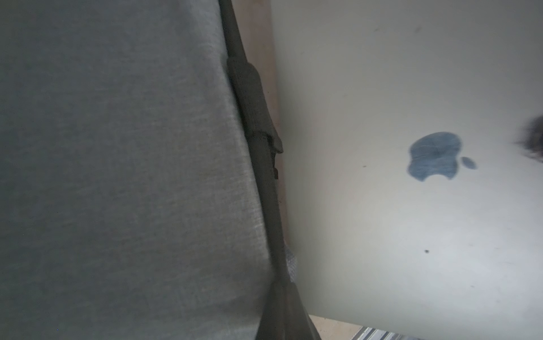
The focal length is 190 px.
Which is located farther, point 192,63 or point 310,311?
point 310,311

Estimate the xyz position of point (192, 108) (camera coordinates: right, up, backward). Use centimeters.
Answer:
(-3.7, 2.8, -8.5)

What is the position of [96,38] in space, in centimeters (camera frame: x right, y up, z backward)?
(-7.3, 5.3, -7.8)

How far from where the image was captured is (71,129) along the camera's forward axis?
0.073m

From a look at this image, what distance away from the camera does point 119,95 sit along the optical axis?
78 mm

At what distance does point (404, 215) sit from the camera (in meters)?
0.115

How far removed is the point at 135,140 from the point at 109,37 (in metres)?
0.042

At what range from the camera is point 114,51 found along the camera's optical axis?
79 millimetres

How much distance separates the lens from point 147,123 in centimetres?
8.0

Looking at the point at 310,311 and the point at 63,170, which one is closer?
the point at 63,170

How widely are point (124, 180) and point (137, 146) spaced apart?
1.4cm

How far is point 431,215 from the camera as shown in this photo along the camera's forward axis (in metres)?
0.111

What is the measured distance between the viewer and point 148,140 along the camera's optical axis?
80mm

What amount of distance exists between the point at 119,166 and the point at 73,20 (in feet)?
0.188

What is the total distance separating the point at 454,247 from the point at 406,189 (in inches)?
1.60

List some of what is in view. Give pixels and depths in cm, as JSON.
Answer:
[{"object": "silver laptop", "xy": [411, 206], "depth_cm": 11.3}]

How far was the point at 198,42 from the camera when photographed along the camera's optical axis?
0.085m
